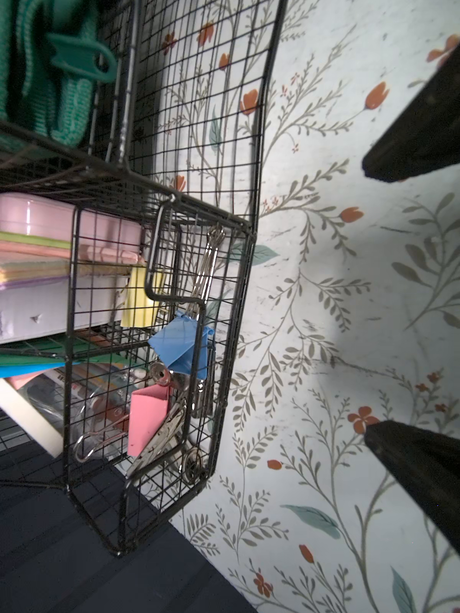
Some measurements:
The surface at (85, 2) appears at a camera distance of 3 inches.
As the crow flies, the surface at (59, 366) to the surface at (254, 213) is 6 inches.
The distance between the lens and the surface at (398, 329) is 5 inches.
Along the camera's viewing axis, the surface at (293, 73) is 6 inches out.
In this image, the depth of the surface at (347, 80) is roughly 5 inches.
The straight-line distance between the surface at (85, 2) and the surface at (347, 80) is 5 inches.
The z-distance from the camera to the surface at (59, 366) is 7 inches.
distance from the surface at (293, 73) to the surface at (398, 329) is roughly 6 inches
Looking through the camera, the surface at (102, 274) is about 7 inches away.
